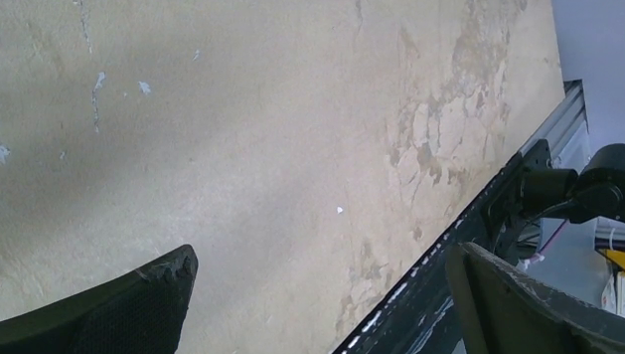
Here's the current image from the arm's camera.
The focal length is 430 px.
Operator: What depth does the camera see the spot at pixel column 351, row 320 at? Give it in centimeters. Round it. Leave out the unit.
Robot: 35
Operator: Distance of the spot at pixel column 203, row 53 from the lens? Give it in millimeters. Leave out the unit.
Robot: 259
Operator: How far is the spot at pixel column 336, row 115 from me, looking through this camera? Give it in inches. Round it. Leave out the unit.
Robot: 13
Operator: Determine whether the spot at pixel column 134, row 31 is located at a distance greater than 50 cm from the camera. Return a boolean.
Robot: False
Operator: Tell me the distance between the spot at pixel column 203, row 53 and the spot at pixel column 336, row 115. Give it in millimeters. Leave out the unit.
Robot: 112
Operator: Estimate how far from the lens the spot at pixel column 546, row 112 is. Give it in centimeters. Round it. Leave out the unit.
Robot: 61
